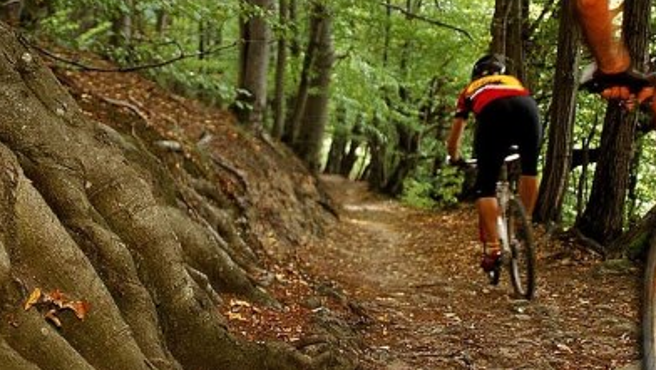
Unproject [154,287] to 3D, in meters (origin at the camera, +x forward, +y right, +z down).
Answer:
(3.91, -0.89, 0.52)

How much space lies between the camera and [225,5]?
28.8 feet

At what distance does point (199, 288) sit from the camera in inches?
169

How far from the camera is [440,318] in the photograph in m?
6.40

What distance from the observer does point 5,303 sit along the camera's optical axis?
9.35 feet

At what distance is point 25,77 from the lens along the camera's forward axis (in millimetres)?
4124

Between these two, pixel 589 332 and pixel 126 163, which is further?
pixel 589 332

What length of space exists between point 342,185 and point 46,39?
19.6 m

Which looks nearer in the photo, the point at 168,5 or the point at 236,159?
the point at 168,5

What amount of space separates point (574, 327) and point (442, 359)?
144 centimetres

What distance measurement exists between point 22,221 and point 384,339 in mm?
3137

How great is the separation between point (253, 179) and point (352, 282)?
130 inches

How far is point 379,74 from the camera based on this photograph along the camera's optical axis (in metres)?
21.5

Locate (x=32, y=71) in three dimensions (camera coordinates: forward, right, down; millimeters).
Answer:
(4198, -1684, -650)

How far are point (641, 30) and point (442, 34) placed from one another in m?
13.2

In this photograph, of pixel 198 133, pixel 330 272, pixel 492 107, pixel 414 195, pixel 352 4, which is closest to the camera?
pixel 492 107

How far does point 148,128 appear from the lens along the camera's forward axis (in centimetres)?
699

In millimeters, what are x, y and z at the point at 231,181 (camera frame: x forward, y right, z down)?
(8852, -1140, -48)

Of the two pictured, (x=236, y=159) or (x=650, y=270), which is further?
(x=236, y=159)

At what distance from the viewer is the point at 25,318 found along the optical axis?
2.87 m

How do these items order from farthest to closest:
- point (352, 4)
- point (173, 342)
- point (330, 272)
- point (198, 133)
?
point (352, 4) → point (198, 133) → point (330, 272) → point (173, 342)

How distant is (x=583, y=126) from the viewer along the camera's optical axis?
16.7 metres

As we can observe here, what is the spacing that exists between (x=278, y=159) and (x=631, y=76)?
11.2 m
